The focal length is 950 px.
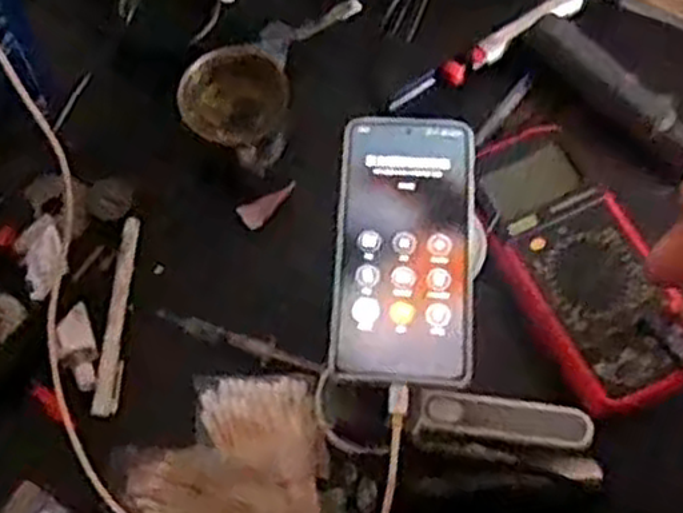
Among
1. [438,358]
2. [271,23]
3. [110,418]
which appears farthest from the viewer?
[271,23]

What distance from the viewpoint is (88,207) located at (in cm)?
60.9

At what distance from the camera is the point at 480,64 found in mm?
663

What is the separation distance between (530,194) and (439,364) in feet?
0.492

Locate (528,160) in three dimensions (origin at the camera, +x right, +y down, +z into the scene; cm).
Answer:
(12.1, -6.1, 61.4)

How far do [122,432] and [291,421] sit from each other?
4.05 inches

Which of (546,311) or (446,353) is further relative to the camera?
(546,311)

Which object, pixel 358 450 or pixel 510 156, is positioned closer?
pixel 358 450

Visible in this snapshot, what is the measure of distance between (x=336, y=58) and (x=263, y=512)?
12.76 inches

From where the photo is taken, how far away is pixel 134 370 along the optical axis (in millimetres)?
583

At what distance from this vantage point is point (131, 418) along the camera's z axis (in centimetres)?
57.1

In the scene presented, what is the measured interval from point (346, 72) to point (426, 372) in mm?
261

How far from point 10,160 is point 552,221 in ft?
1.275

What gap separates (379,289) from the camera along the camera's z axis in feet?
1.746

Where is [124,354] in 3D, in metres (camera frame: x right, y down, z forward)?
(-0.135, 0.061, 0.585)

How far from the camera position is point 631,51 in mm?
688

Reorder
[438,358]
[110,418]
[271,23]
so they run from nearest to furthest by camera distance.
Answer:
[438,358] → [110,418] → [271,23]

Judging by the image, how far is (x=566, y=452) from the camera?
21.71 inches

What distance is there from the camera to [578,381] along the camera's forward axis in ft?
1.872

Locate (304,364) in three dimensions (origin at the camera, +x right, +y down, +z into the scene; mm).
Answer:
(-23, 66, 585)

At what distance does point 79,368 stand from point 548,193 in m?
0.312

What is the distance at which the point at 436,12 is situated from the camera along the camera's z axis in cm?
73.6
